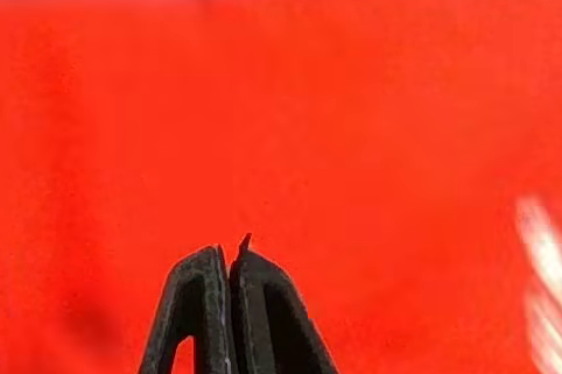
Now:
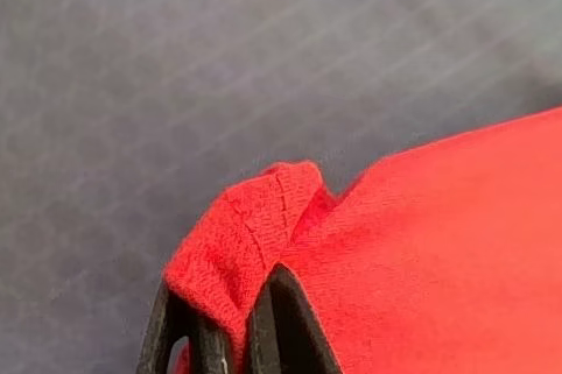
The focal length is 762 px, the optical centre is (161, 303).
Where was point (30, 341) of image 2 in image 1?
out of view
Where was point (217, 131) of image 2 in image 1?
out of view
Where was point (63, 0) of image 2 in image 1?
out of view
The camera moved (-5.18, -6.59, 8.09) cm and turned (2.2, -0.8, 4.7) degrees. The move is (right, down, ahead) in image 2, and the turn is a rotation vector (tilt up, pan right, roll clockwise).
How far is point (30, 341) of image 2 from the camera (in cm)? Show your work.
Match in image 1: out of view, so can't triangulate
Depth ≈ 14.4 cm
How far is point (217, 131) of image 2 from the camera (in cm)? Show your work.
Match in image 1: out of view, so can't triangulate
Depth ≈ 15.9 cm
